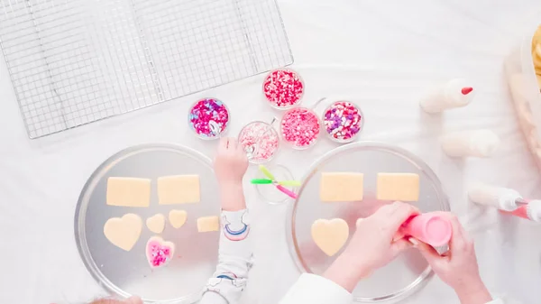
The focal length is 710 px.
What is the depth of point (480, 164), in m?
1.342
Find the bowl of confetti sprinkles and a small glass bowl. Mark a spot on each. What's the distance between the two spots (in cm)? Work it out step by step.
Bowl of confetti sprinkles: pixel (259, 142), depth ≈ 130.9 cm
Small glass bowl: pixel (274, 102), depth ≈ 132.6 cm
Difference in the image plane ≈ 7.9 cm
Depth difference = 132.6 - 130.9 = 1.7 cm
Straight-line distance = √(difference in the image plane² + depth difference²) = √(7.9² + 1.7²) = 8.1 cm
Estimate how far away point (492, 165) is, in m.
1.343
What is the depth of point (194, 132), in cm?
133.0
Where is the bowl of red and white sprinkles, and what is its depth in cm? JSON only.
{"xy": [283, 88], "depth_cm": 132.1}
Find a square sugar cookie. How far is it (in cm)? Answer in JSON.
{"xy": [341, 187], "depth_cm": 131.2}
